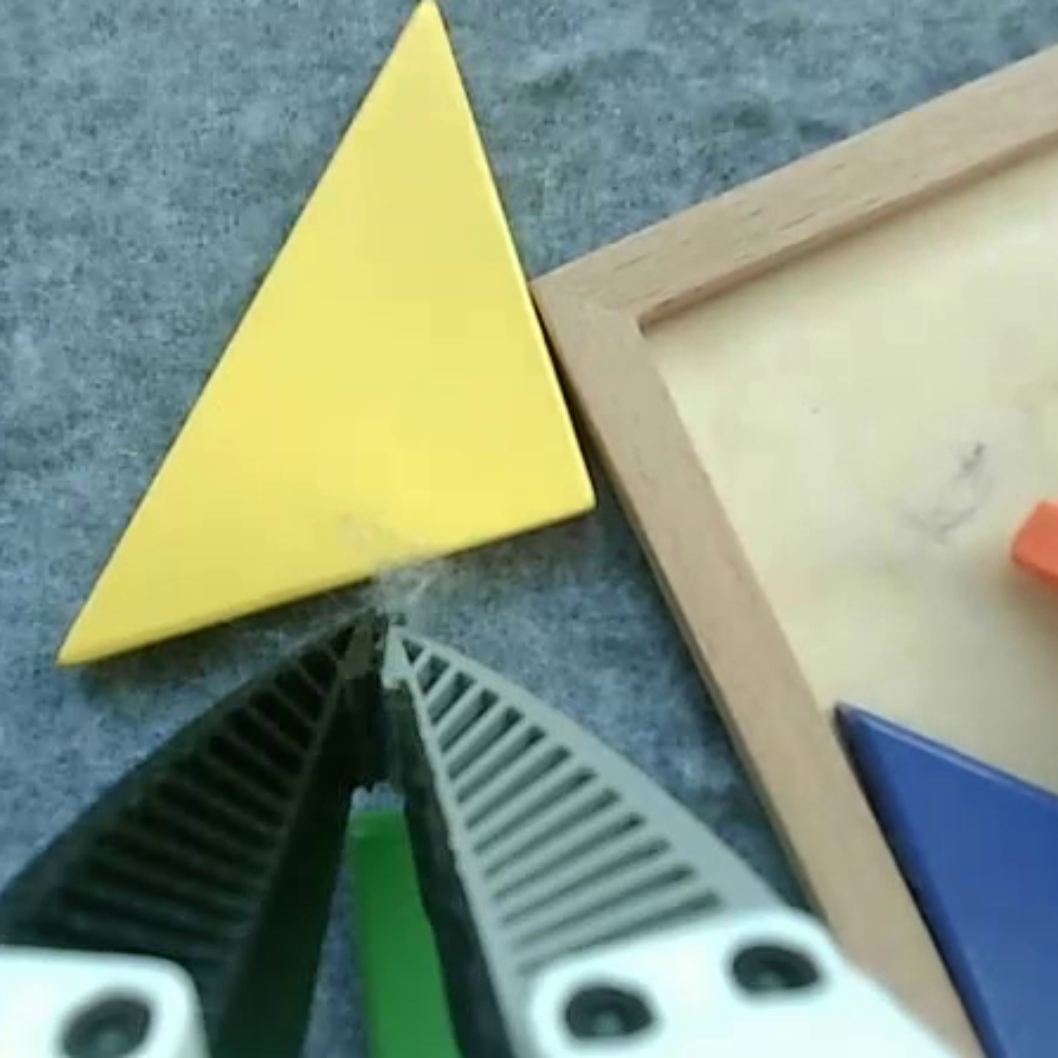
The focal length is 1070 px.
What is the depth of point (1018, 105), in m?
0.129
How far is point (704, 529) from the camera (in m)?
0.127
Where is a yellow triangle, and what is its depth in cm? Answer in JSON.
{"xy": [379, 424], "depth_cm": 13.1}
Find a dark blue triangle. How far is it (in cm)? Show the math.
Position in the image: (1054, 905)
Opposite edges: (964, 995), (1051, 795)
Apparent size = sqrt((1051 - 964)^2 + (995 - 795)^2) = 218 px
True size: about 2.4 cm
Distance = focal length * true size / apparent size = 1070 * 2.4 / 218 = 11.8 cm
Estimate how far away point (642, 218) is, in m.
0.139
